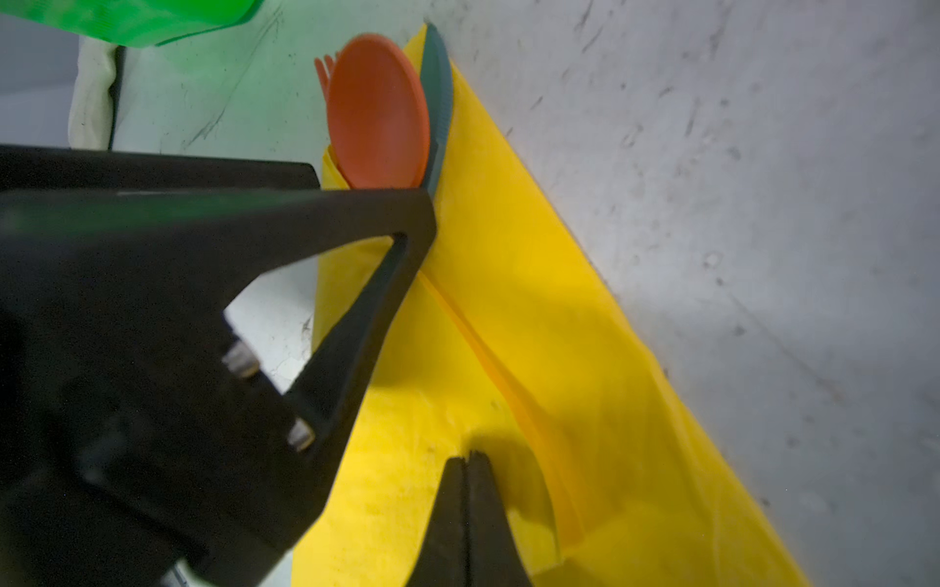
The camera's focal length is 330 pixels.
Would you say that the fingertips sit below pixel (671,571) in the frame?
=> no
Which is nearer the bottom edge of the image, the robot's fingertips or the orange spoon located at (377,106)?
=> the robot's fingertips
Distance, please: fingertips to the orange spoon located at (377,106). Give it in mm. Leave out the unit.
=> 105
